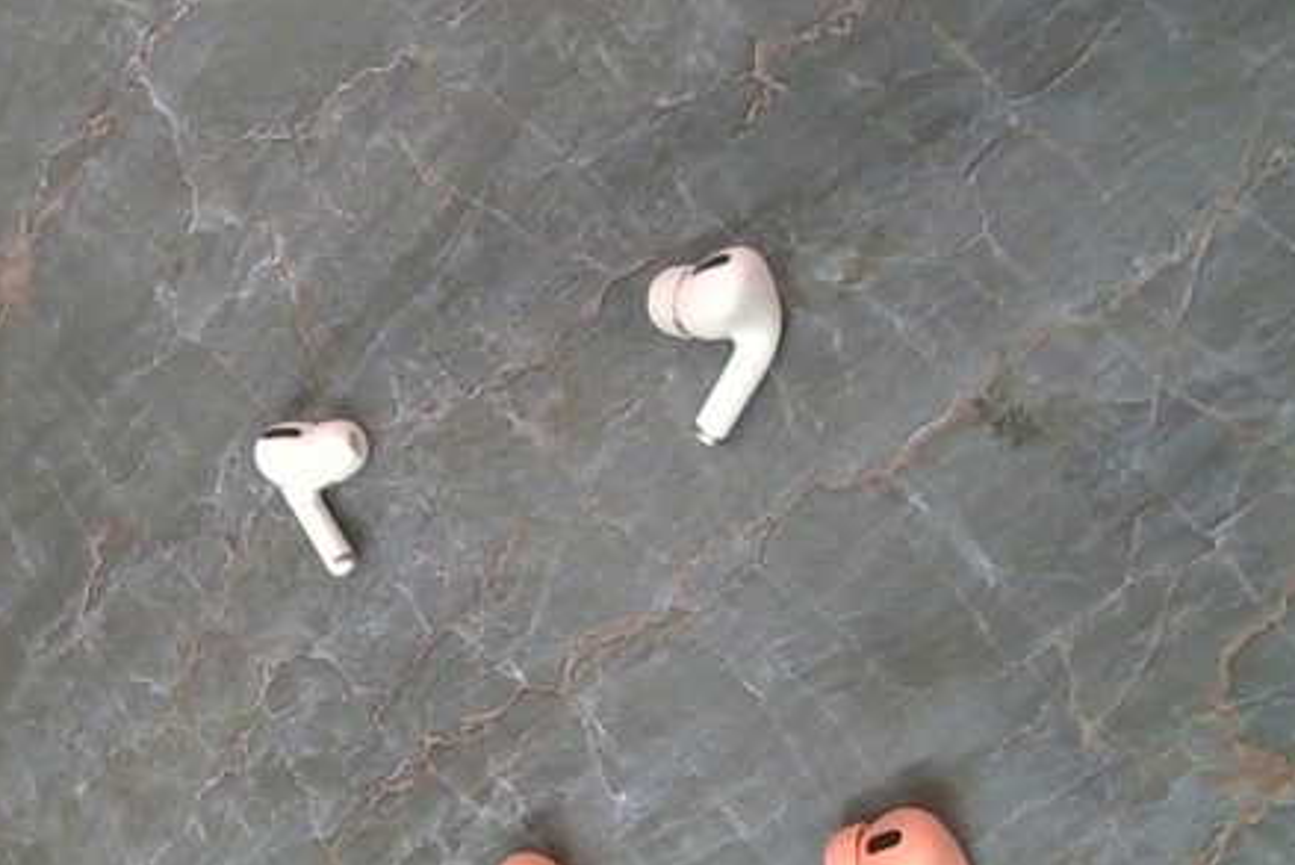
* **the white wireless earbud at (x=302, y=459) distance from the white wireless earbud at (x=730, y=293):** 9.4 centimetres
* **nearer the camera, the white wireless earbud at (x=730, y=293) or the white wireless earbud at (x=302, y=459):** the white wireless earbud at (x=730, y=293)
